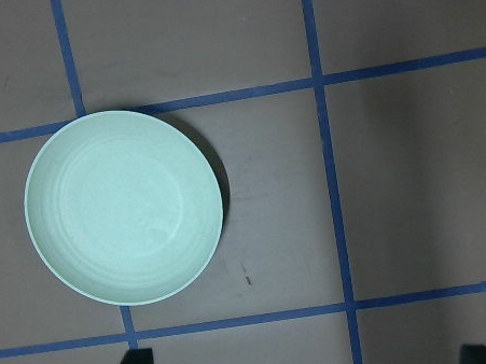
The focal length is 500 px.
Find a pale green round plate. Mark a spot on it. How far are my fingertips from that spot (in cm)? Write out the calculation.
Where the fingertips would meet: pixel (303, 359), depth ≈ 16.0 cm
Pale green round plate: pixel (123, 205), depth ≈ 52.5 cm
Forward = object depth - fingertip depth = 52.5 - 16.0 = 36.5 cm
Right of the fingertips ≈ -16.1 cm
Down from the fingertips ≈ -3.2 cm
Total distance = √(forward² + right² + down²) = √(36.5² + (-16.1)² + (-3.2)²) = 40.0 cm
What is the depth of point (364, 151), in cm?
50.8
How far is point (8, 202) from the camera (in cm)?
53.4
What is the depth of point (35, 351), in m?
0.564
